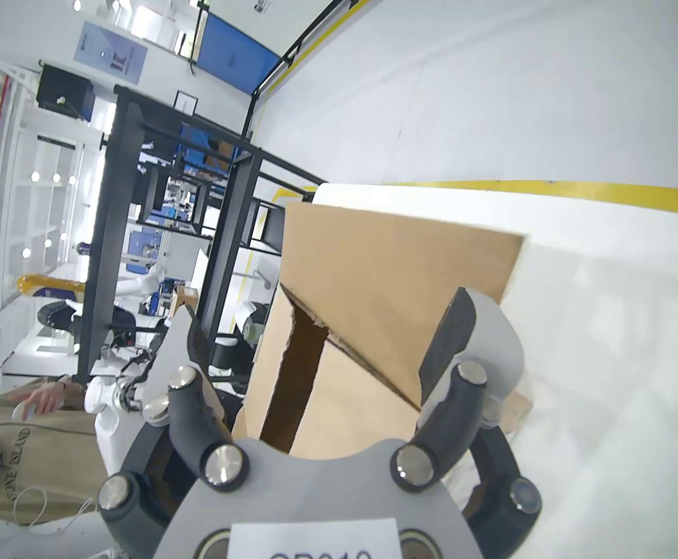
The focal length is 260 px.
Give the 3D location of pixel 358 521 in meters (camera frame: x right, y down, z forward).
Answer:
(0.005, 0.047, 0.047)

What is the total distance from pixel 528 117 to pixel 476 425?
118.7cm

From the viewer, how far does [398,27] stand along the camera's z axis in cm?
154.7

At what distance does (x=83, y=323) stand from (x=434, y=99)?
5.292 ft

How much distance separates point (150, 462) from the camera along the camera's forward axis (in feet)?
0.21

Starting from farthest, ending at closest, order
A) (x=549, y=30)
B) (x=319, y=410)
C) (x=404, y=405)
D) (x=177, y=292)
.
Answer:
(x=177, y=292)
(x=549, y=30)
(x=319, y=410)
(x=404, y=405)

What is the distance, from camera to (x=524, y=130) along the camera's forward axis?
33.61 inches

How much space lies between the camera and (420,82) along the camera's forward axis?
1303 millimetres

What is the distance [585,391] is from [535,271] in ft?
0.37

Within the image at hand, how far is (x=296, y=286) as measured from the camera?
31.0cm

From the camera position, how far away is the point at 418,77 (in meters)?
1.32

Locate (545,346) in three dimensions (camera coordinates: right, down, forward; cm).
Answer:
(20.2, 6.7, 23.6)

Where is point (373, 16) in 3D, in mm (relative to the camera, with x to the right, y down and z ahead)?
(309, -1994, 1822)

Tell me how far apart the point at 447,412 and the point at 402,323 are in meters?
0.10

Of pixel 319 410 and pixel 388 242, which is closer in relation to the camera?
pixel 388 242

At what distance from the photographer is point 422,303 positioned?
145 mm

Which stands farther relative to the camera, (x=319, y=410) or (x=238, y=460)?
(x=319, y=410)

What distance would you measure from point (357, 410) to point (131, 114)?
2.647 feet

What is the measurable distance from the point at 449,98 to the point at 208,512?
150.3 cm

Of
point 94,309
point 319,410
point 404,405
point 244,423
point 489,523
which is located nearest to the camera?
point 489,523

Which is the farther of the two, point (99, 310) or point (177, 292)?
point (177, 292)

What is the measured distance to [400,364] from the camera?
0.16 meters

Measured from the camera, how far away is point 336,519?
0.163 feet
